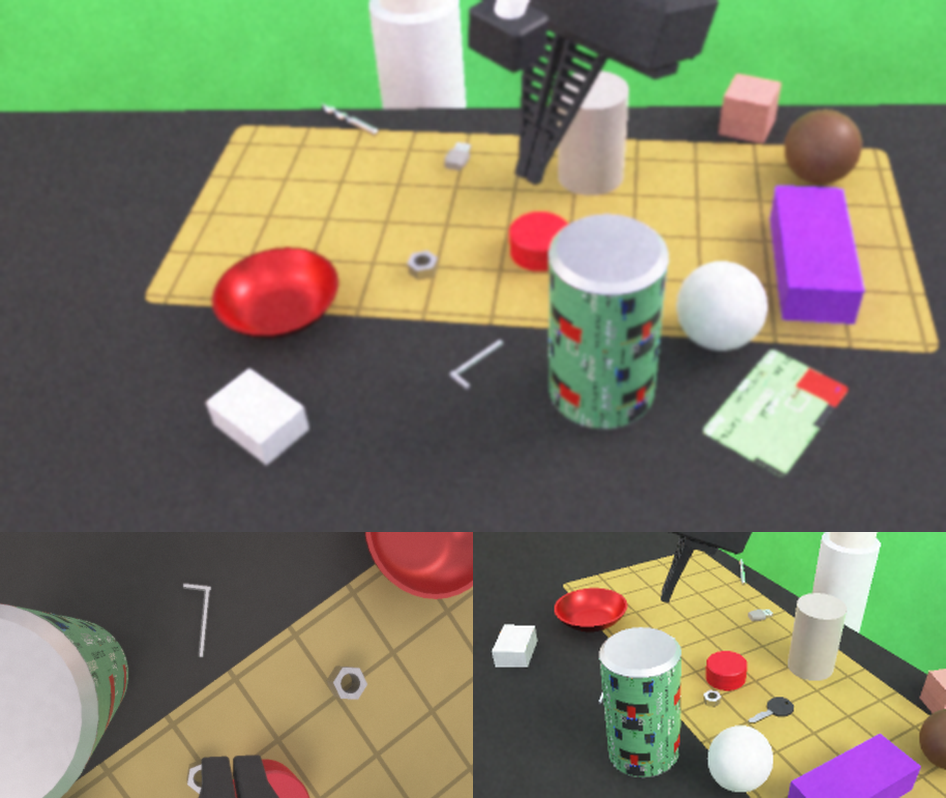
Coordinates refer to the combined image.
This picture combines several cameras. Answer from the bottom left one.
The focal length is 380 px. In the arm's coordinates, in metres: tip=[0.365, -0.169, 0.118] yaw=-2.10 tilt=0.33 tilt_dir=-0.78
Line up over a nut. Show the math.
Nut: pixel (191, 775)
Going straight down, the gripper lands at: (192, 695)
Error right in the picture ≈ -0.002 m
Error up in the picture ≈ -0.045 m
Picture right, in the arm's axes = (cos(yaw), sin(yaw)) = (cos(-2.10), sin(-2.10)) = (-0.505, -0.863)
Picture up, in the arm's axes = (-sin(yaw), cos(yaw)) = (0.863, -0.505)
Move = error right · picture right + error up · picture up = -0.002 · (-0.505, -0.863) + (-0.045) · (0.863, -0.505) = (-0.038, 0.024) m
Goal = tip + move = (0.365, -0.169) + (-0.038, 0.024) = (0.327, -0.145) m
Length of the move = √((-0.038)² + 0.024²) = 0.045 m
Lined up before the move (within 0.02 m)? 0.045 ≥ 0.02, so no
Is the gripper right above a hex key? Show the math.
Hex key: pixel (204, 613)
Going straight down, the gripper lands at: (192, 695)
Error right in the picture ≈ 0.010 m
Error up in the picture ≈ 0.051 m
Picture right, in the arm's axes = (cos(yaw), sin(yaw)) = (cos(-2.10), sin(-2.10)) = (-0.505, -0.863)
Picture up, in the arm's axes = (-sin(yaw), cos(yaw)) = (0.863, -0.505)
Move = error right · picture right + error up · picture up = 0.010 · (-0.505, -0.863) + 0.051 · (0.863, -0.505) = (0.039, -0.034) m
Goal = tip + move = (0.365, -0.169) + (0.039, -0.034) = (0.404, -0.203) m
Length of the move = √(0.039² + (-0.034)²) = 0.052 m
Lined up (within 0.02 m)? 0.052 ≥ 0.02, so no
